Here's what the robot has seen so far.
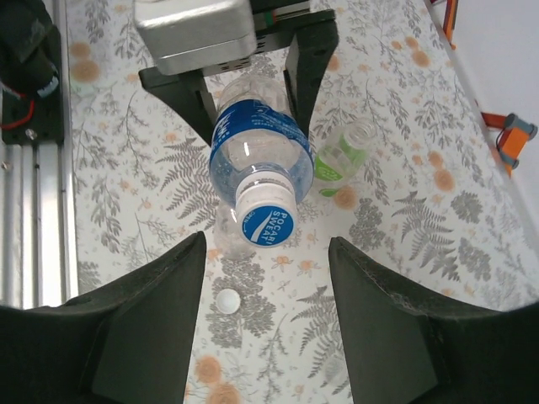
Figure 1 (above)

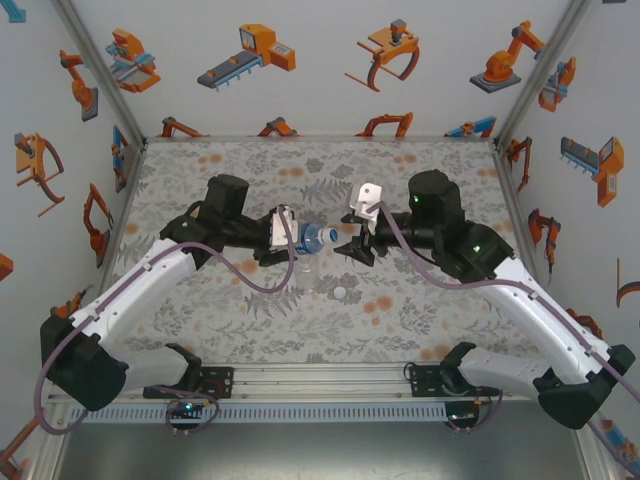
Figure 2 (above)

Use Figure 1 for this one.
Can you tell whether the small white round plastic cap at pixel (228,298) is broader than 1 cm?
yes
